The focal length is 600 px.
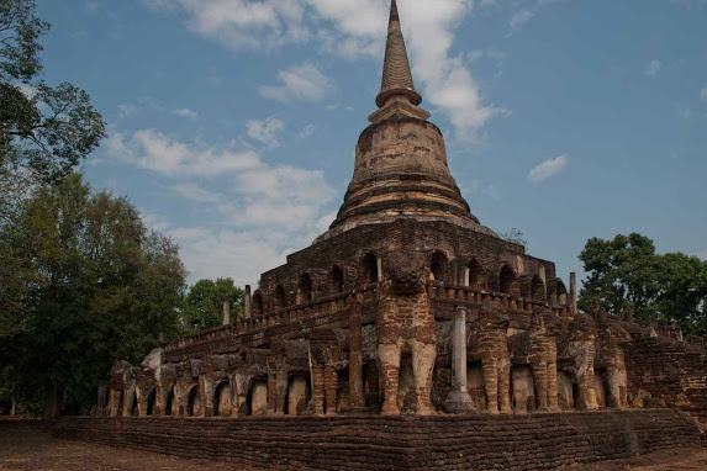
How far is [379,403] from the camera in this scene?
10.4m

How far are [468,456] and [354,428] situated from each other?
69.4 inches

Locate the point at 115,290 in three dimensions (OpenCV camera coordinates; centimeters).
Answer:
(-974, 225, 2469)

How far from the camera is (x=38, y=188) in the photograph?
62.4ft

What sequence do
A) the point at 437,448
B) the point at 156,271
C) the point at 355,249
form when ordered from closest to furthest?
the point at 437,448 < the point at 355,249 < the point at 156,271

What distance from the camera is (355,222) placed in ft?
64.2

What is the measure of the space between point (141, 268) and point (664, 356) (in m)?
20.4

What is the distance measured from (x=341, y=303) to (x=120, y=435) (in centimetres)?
783

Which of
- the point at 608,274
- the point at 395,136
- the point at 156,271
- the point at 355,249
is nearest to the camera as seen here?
the point at 355,249

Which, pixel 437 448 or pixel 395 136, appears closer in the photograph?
pixel 437 448

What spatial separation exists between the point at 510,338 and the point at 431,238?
15.0 feet

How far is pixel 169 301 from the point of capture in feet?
89.3

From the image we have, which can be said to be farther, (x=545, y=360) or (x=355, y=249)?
(x=355, y=249)

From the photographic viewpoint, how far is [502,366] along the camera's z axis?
11.0 metres

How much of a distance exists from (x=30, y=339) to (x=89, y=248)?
460 centimetres

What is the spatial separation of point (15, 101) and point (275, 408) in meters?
10.9

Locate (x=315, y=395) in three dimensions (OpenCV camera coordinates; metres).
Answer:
(-0.72, 3.03, 11.41)

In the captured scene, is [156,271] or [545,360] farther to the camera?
[156,271]

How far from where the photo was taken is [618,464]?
35.2 ft

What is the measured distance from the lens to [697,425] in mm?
13884

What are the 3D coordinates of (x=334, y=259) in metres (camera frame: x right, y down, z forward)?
(-0.56, 0.73, 18.27)

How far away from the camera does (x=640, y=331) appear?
16149 mm

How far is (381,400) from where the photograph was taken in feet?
32.5
